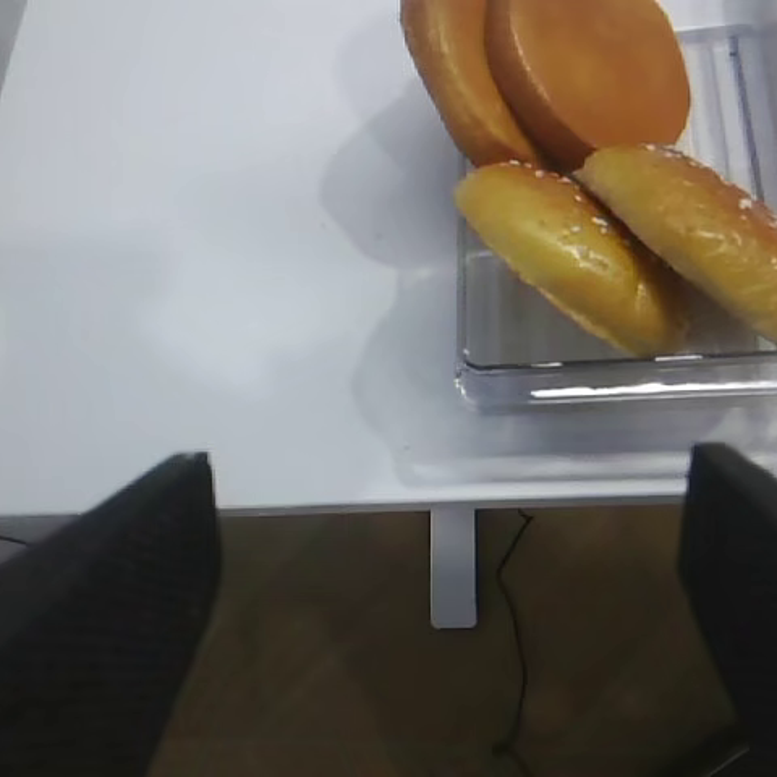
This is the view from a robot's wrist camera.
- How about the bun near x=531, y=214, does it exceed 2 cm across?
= Yes
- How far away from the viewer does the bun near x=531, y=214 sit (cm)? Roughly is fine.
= 24
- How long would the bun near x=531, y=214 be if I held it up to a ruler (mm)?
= 85
